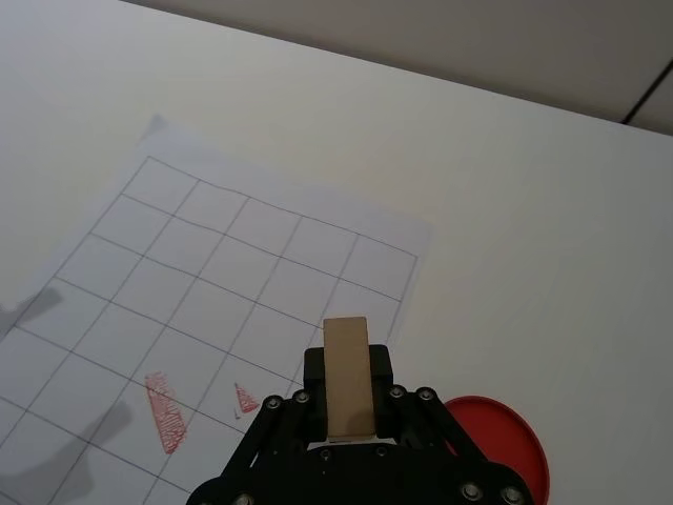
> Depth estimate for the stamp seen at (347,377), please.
159 mm
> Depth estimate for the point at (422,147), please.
307 mm
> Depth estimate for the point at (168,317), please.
244 mm
